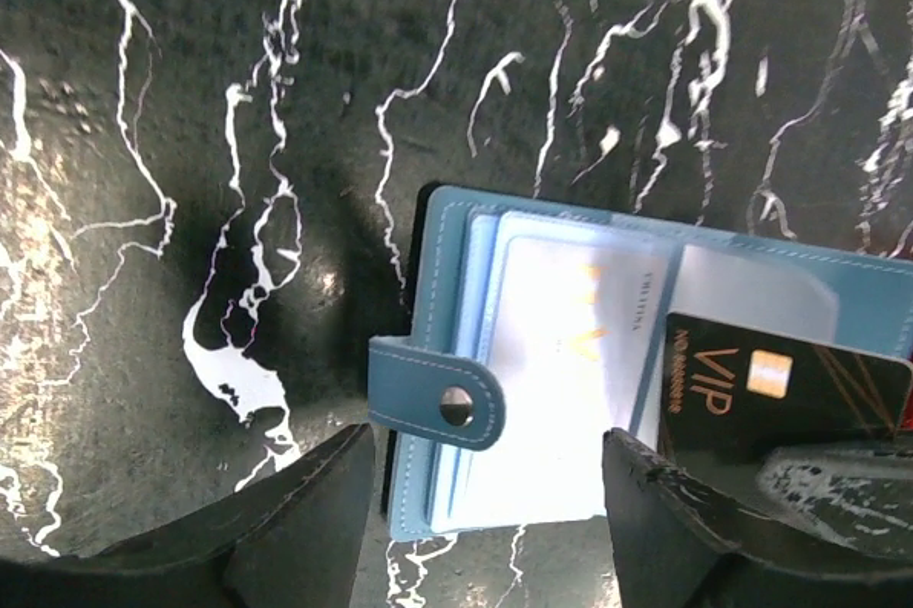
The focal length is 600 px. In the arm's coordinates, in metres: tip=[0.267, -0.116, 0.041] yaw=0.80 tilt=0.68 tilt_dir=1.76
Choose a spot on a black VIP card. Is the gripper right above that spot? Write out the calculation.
Black VIP card: pixel (780, 392)
Spot straight below the gripper: (440, 394)
Offset right in the picture ≈ 0.060 m
Offset up in the picture ≈ 0.015 m
Picture right, in the arm's axes = (cos(yaw), sin(yaw)) = (cos(0.80), sin(0.80)) = (0.697, 0.717)
Picture up, in the arm's axes = (-sin(yaw), cos(yaw)) = (-0.717, 0.697)
Move = offset right × picture right + offset up × picture up = 0.060 × (0.697, 0.717) + 0.015 × (-0.717, 0.697) = (0.031, 0.053) m
Goal = tip + move = (0.267, -0.116) + (0.031, 0.053) = (0.298, -0.063) m
Distance to move = √(0.031² + 0.053²) = 0.061 m
Lined up (within 0.02 m)? 0.061 ≥ 0.02, so no
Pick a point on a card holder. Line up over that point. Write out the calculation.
Card holder: pixel (550, 372)
Spot straight below the gripper: (440, 394)
Offset right in the picture ≈ 0.031 m
Offset up in the picture ≈ 0.007 m
Picture right, in the arm's axes = (cos(yaw), sin(yaw)) = (cos(0.80), sin(0.80)) = (0.697, 0.717)
Picture up, in the arm's axes = (-sin(yaw), cos(yaw)) = (-0.717, 0.697)
Move = offset right × picture right + offset up × picture up = 0.031 × (0.697, 0.717) + 0.007 × (-0.717, 0.697) = (0.017, 0.027) m
Goal = tip + move = (0.267, -0.116) + (0.017, 0.027) = (0.284, -0.089) m
Distance to move = √(0.017² + 0.027²) = 0.032 m
Lined up to begin with (within 0.02 m)? 0.032 ≥ 0.02, so no
